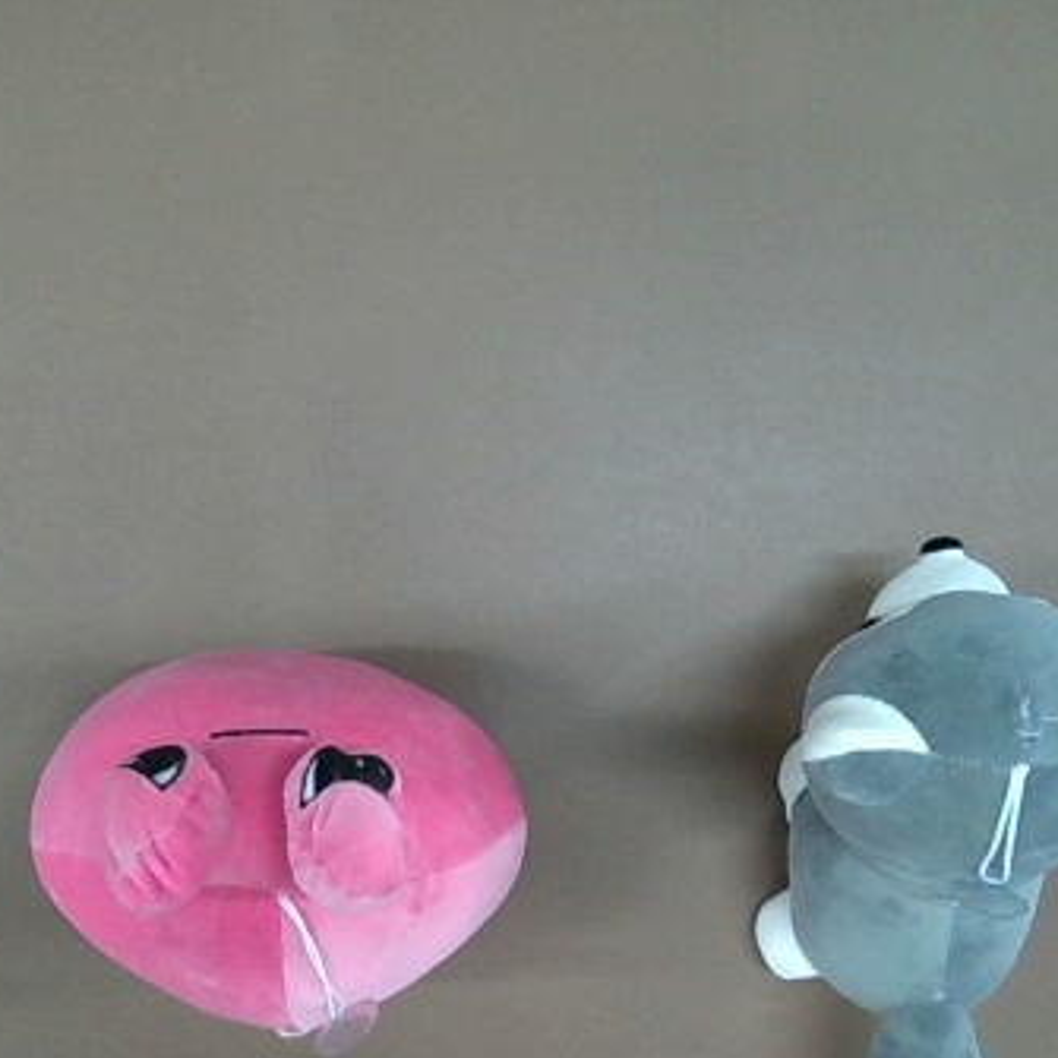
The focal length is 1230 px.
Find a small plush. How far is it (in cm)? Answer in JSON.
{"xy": [279, 832], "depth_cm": 39.9}
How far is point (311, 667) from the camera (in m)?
0.468
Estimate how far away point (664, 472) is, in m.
0.539
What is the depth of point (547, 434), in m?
0.538
